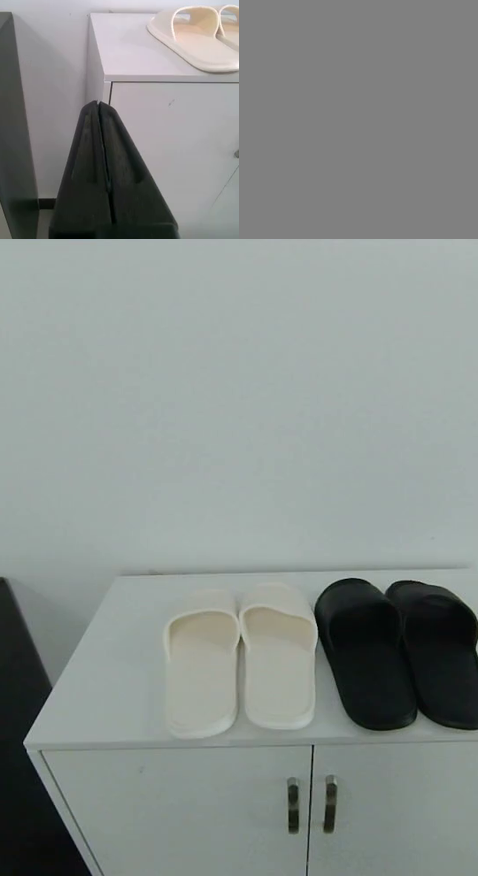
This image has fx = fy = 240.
Q: Which is nearer to us in this shot, pixel (70, 23) or pixel (115, 60)?
[A] pixel (70, 23) [B] pixel (115, 60)
A: [B] pixel (115, 60)
Q: For this image, determine the depth of pixel (60, 66).
[A] 29 centimeters [B] 60 centimeters [C] 14 centimeters
A: [B] 60 centimeters
Q: Taking 20 centimeters as the threshold, is pixel (149, 68) beyond it from the camera?
[A] No [B] Yes
A: [B] Yes
Q: Distance of pixel (223, 197) from the lens?
[A] 57 centimeters [B] 87 centimeters
A: [A] 57 centimeters
Q: distance camera pixel (238, 131)
[A] 44 centimeters [B] 283 centimeters [C] 82 centimeters [D] 152 centimeters
A: [A] 44 centimeters
